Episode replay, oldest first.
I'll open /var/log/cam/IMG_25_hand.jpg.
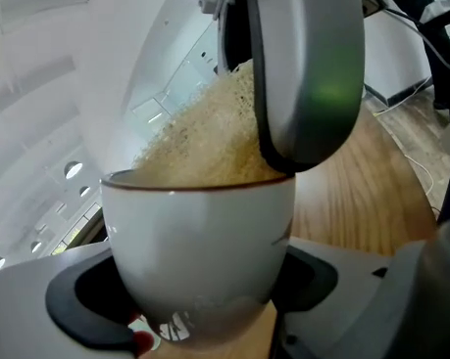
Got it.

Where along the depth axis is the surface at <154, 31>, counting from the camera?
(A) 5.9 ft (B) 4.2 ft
B
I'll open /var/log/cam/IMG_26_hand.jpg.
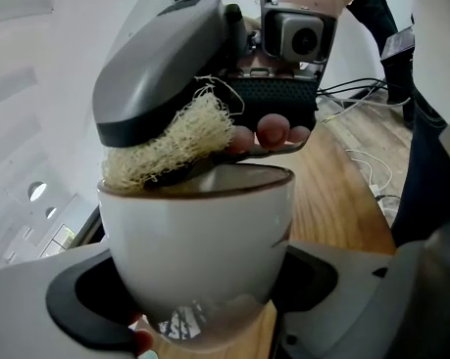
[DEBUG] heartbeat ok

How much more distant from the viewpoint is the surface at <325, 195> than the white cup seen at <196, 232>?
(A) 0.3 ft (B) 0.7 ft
B
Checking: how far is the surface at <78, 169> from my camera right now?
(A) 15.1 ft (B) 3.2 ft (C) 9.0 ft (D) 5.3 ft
C
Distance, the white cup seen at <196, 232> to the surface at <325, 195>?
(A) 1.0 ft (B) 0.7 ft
A
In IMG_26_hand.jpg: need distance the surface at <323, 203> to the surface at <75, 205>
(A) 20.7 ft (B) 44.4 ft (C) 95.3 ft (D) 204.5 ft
A
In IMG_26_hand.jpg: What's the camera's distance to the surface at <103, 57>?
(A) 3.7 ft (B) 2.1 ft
A
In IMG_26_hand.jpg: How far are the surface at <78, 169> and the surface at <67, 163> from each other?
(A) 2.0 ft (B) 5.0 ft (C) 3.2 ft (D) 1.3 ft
D
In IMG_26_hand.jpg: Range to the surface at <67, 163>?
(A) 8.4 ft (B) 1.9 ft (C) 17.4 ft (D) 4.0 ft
A
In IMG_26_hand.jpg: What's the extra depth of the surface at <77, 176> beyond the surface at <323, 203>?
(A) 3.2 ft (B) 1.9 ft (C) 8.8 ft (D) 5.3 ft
C
